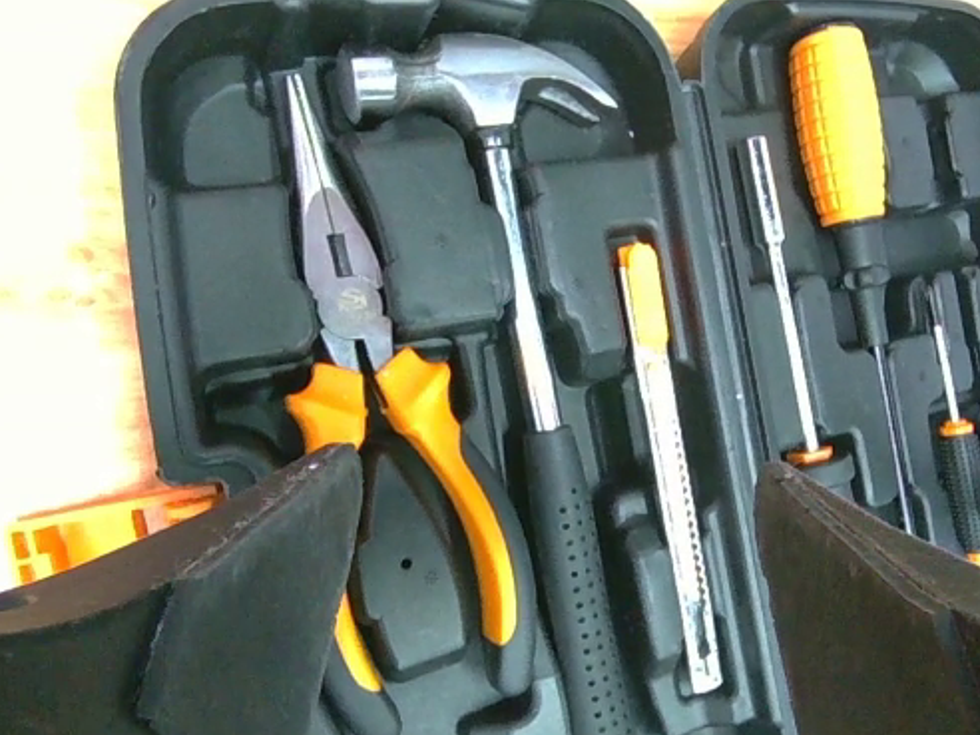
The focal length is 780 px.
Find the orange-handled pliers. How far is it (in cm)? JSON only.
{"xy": [407, 459], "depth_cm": 19.3}
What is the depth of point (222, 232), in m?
0.17
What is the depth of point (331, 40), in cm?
18.8
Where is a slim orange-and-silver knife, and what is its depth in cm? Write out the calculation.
Position in the image: (666, 453)
Opposite edges: (635, 244), (707, 692)
Apparent size = sqrt((707 - 635)**2 + (692 - 244)**2) = 454 px
Physical size ~ 12.9 cm
Distance = focal length * physical size / apparent size = 780 * 12.9 / 454 = 22.2 cm
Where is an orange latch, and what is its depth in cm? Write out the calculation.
Position in the image: (88, 534)
Opposite edges: (11, 556), (202, 488)
Apparent size = sqrt((202 - 11)**2 + (556 - 488)**2) = 203 px
Physical size ~ 4.8 cm
Distance = focal length * physical size / apparent size = 780 * 4.8 / 203 = 18.4 cm
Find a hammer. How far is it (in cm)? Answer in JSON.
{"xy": [512, 224], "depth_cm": 20.5}
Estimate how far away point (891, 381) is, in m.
0.26
